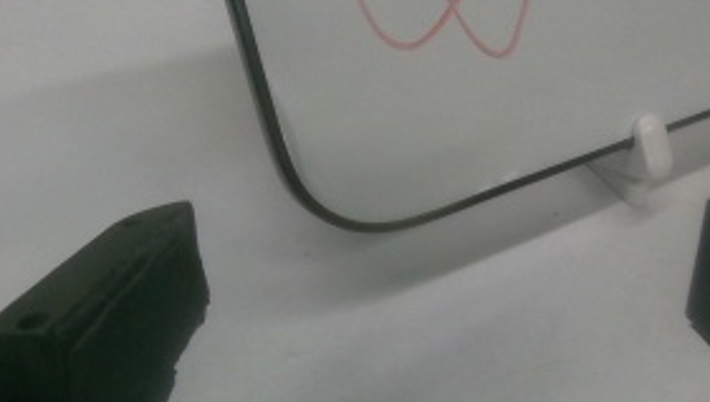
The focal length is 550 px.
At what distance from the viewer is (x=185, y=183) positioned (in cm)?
21.0

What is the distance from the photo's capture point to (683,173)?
21.7 cm

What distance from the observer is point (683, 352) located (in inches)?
6.51

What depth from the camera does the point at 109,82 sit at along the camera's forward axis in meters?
0.25

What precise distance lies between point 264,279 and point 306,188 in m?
0.05

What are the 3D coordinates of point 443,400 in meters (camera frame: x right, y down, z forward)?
(0.025, 0.057, 0.157)

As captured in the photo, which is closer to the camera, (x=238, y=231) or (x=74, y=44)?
(x=238, y=231)

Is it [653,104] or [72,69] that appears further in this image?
[72,69]

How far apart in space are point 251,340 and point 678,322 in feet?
0.45

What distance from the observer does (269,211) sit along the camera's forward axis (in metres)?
0.20

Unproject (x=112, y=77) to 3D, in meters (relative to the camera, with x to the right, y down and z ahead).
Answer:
(-0.108, -0.055, 0.250)

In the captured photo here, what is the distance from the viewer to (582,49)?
0.18m

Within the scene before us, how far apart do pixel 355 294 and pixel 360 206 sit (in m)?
0.04

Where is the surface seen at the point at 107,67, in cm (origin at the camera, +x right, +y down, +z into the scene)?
(-11.2, -6.1, 25.5)

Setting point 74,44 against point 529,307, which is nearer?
point 529,307

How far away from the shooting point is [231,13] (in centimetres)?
14.2

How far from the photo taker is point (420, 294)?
0.588 ft

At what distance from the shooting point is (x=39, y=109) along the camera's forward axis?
0.23m

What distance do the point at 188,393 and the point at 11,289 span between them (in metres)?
0.07

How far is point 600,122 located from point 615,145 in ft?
0.04

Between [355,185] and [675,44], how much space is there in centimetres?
13.5
